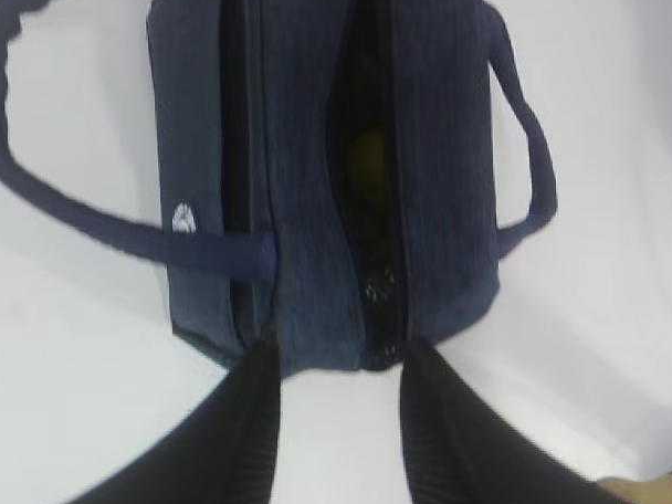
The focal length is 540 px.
Query: How far into the scene is the surface at column 518, row 293, counting from the camera in mm?
Result: 468 millimetres.
Query: What's the depth to the lunch bag at column 311, row 153 in mm?
Result: 218 millimetres.
Query: How far is the lunch bag at column 311, row 153 located from the surface at column 653, row 235 in mm?
Result: 432 millimetres.
Query: For the log: distance between the surface at column 547, row 281 and the surface at column 200, row 478 in mm?
Result: 455 millimetres.
Query: Which is closer: the surface at column 547, row 281, the surface at column 200, row 478?
Result: The surface at column 200, row 478.
Query: Is the surface at column 209, row 4 nearer to the camera than the surface at column 653, row 235, or the other way round?
Result: The surface at column 209, row 4.
Query: Depth to the surface at column 664, row 196, please. Answer in mm.
Result: 522 millimetres.
Query: Give me the depth of the surface at column 306, row 16. Answer in mm.
Result: 215 millimetres.
